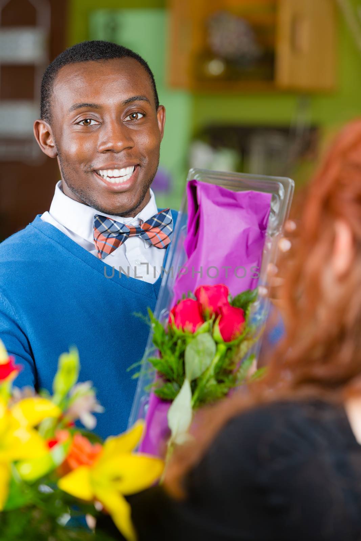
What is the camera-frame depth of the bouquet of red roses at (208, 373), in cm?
167.7
